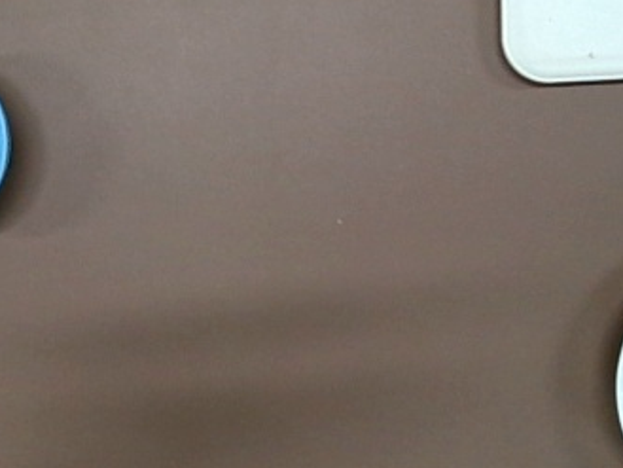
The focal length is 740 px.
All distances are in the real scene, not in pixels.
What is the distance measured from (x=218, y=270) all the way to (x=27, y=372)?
168 millimetres

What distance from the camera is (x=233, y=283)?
551 millimetres

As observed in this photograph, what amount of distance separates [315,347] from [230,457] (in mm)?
108

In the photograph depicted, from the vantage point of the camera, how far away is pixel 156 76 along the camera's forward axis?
1.736 feet

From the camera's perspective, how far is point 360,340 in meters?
0.57

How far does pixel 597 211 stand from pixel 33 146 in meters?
0.42

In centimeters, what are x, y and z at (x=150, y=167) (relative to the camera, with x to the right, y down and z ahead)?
(-12.0, -4.9, 53.6)

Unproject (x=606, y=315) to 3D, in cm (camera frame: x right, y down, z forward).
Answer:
(21.9, 6.1, 58.2)

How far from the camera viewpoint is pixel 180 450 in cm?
56.1

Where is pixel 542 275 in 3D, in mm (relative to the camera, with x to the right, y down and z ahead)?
(170, 31, 574)

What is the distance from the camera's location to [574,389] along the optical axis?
0.59 meters

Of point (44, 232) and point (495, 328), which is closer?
point (44, 232)

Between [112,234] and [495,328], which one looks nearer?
[112,234]

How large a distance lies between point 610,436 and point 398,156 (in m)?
0.27

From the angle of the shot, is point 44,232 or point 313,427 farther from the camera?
point 313,427

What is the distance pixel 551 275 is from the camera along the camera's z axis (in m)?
0.57

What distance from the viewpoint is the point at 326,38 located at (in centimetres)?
53.9

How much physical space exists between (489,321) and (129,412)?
11.09 inches

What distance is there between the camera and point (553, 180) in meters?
0.57

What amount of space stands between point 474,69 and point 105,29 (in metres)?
0.27

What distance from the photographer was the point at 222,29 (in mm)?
530
